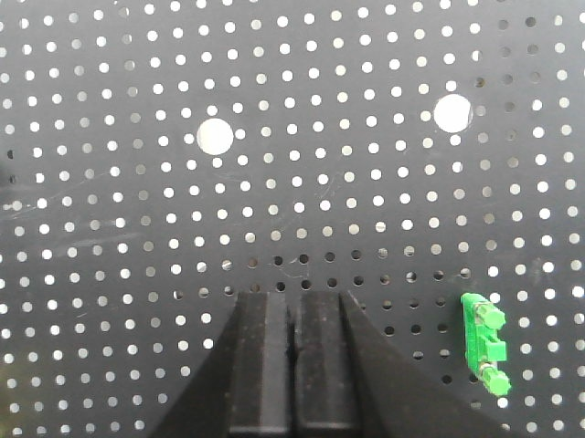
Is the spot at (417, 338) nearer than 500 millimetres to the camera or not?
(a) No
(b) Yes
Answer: b
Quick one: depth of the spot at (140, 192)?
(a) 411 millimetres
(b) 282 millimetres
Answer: b
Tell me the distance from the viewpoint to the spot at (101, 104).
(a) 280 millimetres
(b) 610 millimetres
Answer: a
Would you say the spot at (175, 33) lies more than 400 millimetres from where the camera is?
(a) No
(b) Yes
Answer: a
